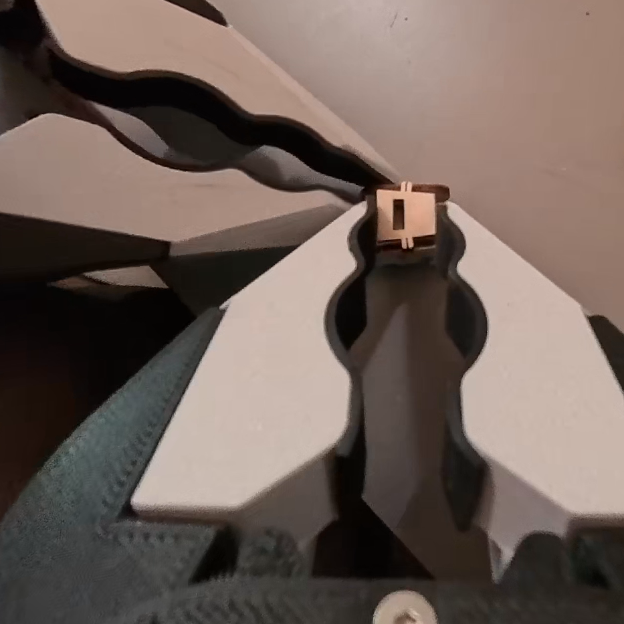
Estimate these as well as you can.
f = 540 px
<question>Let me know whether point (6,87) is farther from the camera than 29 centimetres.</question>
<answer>no</answer>
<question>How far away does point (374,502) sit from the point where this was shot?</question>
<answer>16.5 centimetres</answer>
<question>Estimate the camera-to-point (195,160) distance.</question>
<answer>19.1 centimetres</answer>
